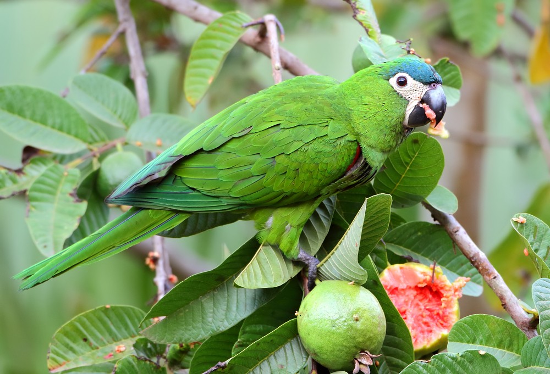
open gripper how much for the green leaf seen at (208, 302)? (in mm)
39 millimeters.

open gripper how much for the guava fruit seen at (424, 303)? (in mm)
50 millimeters.

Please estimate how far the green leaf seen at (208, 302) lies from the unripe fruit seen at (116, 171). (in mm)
140 millimeters.

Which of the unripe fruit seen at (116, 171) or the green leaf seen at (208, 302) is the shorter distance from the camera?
The green leaf.

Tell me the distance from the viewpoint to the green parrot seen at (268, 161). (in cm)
56 centimeters.

